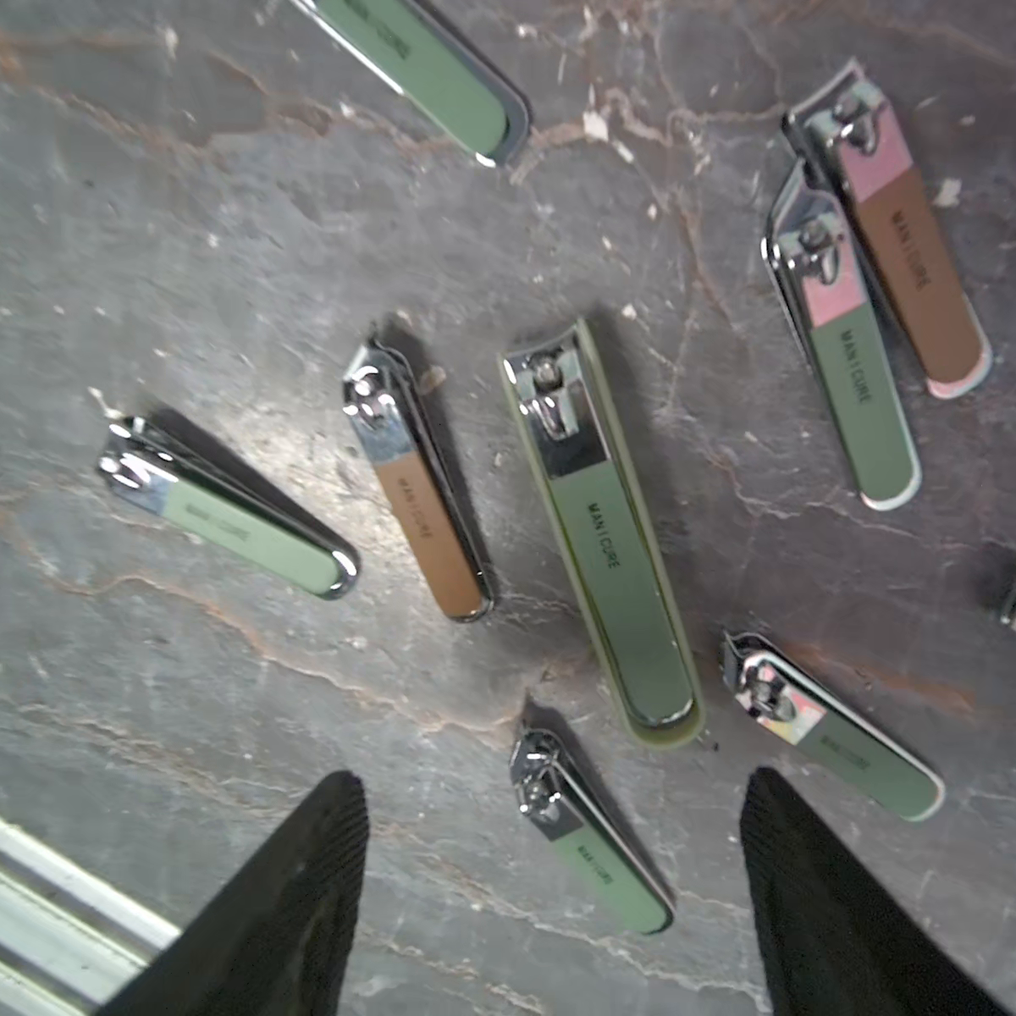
Q: For the big green clipper at pixel (605,537) to reach the small green clipper at pixel (586,834), which vertical direction in the image does it need to move? Answer in JSON.
A: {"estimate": "down"}
Q: In this gripper camera view, is the big green clipper at pixel (605,537) narrow enough to fit between fingers that open to 40 mm? Answer in JSON.
A: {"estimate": true}
